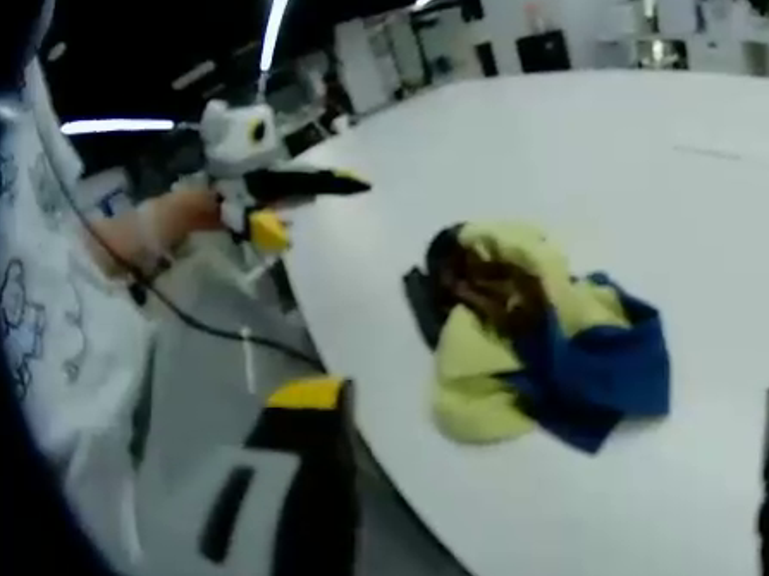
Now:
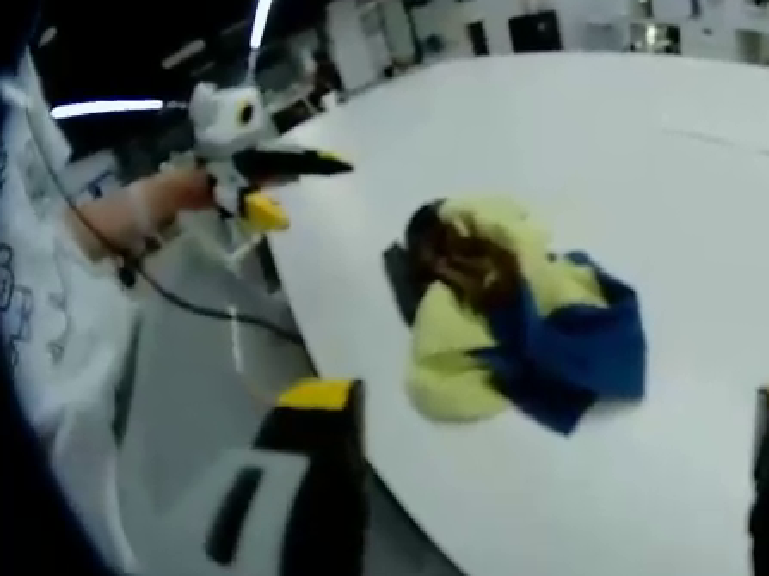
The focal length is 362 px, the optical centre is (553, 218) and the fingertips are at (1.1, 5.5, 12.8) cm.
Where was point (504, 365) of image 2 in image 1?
[530, 387]
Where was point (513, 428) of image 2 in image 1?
[538, 449]
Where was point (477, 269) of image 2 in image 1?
[499, 292]
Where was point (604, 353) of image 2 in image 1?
[629, 372]
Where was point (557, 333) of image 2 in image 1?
[582, 354]
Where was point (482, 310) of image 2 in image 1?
[506, 333]
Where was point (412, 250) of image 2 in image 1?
[432, 274]
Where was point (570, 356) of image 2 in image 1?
[595, 376]
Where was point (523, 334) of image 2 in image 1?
[549, 356]
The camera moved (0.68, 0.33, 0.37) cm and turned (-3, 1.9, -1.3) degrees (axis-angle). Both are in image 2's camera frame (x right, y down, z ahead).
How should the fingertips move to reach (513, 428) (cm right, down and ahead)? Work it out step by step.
Match in image 1: (538, 449)
Lens distortion: too large to triangulate
Depth by eye ≈ 21.0 cm
Right of the camera ≈ -2.6 cm
Down from the camera ≈ 14.0 cm
Offset = (right, down, depth) − fingertips = (-2.6, 14.0, 21.0) − (1.1, 5.5, 12.8) = (-3.7, 8.5, 8.2) cm
Between the fingers? no
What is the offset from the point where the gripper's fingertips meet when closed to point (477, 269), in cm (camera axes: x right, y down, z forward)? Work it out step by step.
Match in image 1: (499, 292)
Lens distortion: small
Corrected for the turn = (499, 292) rotated by (3, -1.9, 1.3) degrees = (486, 271)
Shift in x = 486 − 477 = 9 px, too small to triangulate
Depth by eye ≈ 28.4 cm
Right of the camera ≈ -6.1 cm
Down from the camera ≈ 4.1 cm
Offset = (right, down, depth) − fingertips = (-6.1, 4.1, 28.4) − (1.1, 5.5, 12.8) = (-7.2, -1.4, 15.6) cm
Between the fingers? no
